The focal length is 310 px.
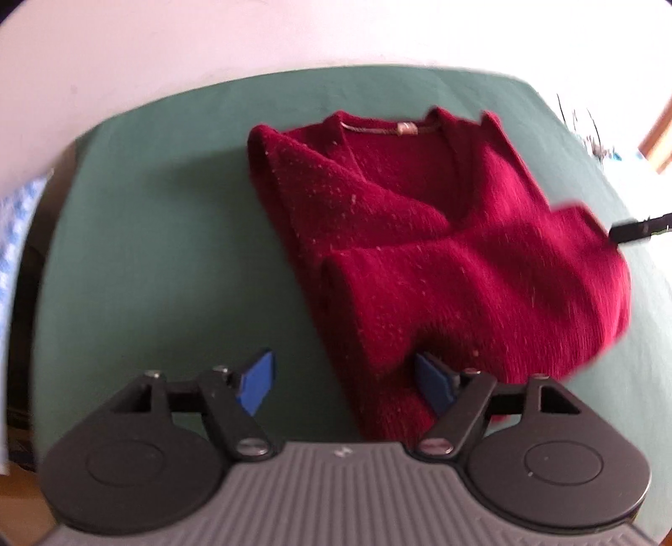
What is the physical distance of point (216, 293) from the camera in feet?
0.693

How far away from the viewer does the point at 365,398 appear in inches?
5.60

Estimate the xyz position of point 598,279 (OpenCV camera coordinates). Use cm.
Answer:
(17.7, 0.7, 17.1)

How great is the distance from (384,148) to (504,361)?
0.233 metres

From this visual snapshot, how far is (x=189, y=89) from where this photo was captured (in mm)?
373

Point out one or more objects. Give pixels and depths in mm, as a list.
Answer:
- dark red knitted sweater (441, 261): 177 mm
- green table (168, 252): 224 mm

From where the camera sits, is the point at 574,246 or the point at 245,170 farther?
the point at 245,170

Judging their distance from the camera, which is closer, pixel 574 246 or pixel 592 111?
pixel 574 246

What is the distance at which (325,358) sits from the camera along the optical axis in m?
0.196

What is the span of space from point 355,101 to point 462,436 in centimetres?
38.6

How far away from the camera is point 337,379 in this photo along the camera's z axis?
18.9cm

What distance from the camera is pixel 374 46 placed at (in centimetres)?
39.5

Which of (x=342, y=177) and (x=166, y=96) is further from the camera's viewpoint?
(x=166, y=96)

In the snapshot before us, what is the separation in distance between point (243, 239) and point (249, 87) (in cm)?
26.8

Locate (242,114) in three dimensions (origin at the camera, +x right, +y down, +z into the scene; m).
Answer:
(-0.127, -0.186, 0.330)

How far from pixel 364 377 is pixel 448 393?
0.054m

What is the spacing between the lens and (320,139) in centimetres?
29.4

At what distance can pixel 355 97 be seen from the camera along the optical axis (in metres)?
0.363
